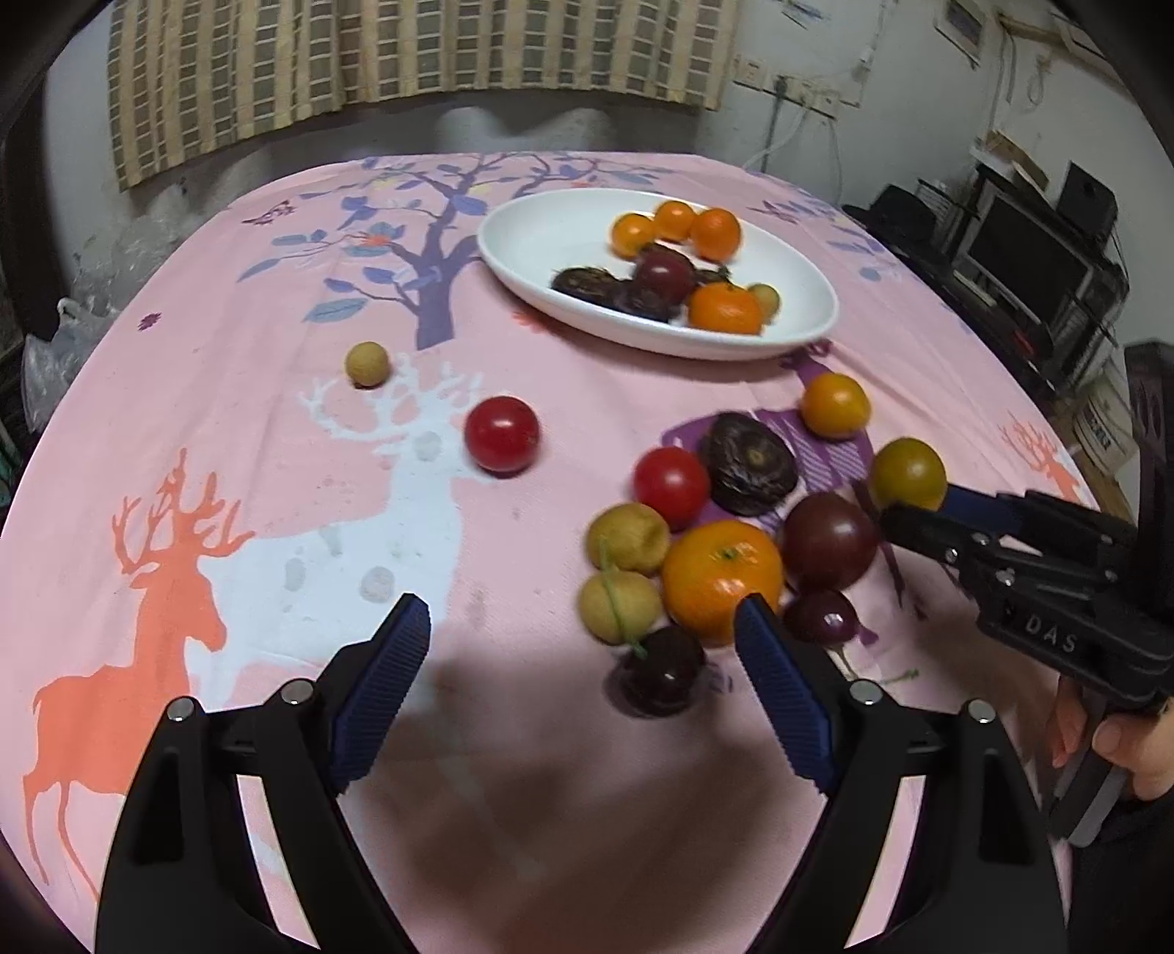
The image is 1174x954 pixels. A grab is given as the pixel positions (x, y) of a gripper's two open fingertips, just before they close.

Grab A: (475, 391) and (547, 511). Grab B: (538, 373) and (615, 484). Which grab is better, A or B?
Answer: A

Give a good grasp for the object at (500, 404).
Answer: [[438, 450], [565, 443]]

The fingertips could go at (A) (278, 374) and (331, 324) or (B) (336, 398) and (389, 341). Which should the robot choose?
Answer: B

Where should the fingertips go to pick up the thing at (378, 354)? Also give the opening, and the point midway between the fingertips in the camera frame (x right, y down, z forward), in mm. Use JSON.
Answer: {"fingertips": [[328, 383], [409, 355]], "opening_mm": 45, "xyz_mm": [-109, -59, 209]}

